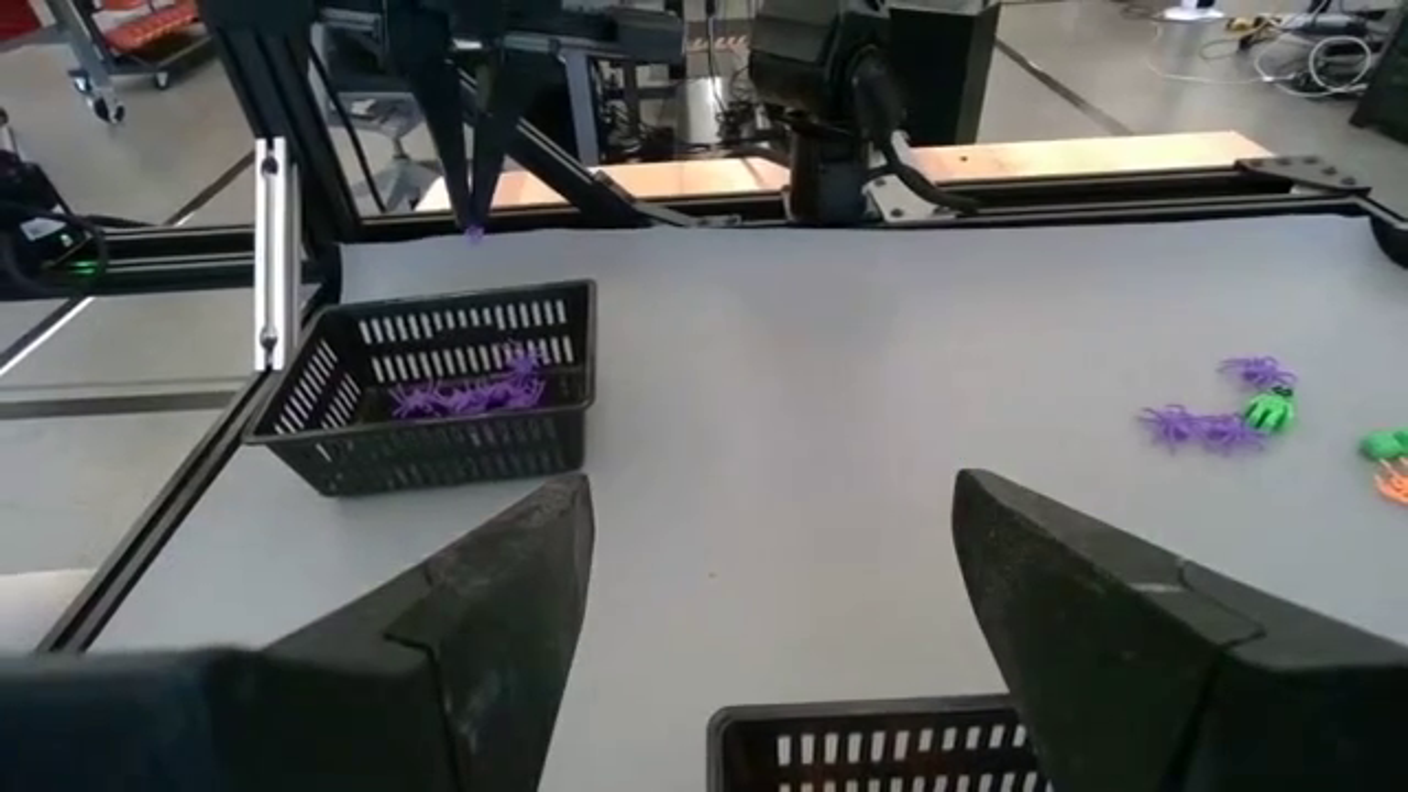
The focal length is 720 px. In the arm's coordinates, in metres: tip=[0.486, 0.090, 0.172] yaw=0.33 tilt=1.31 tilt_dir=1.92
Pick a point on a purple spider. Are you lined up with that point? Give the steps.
Purple spider: at (1259, 372)
Going straight down, the gripper lands: below the image
Error right in the image: about 0.276 m
Error up in the image: about 0.239 m
Image right, in the arm's axes = (cos(yaw), sin(yaw)) = (cos(0.33), sin(0.33)) = (0.946, 0.324)
Image up, in the arm's axes = (-sin(yaw), cos(yaw)) = (-0.324, 0.946)
Move = error right * image right + error up * image up = 0.276 * (0.946, 0.324) + 0.239 * (-0.324, 0.946) = (0.184, 0.316) m
New position = tip + move = (0.486, 0.090) + (0.184, 0.316) = (0.670, 0.406) m
Length of the move = sqrt(0.184^2 + 0.316^2) = 0.366 m
Lined up (within 0.02 m)? 0.366 >= 0.02, so no
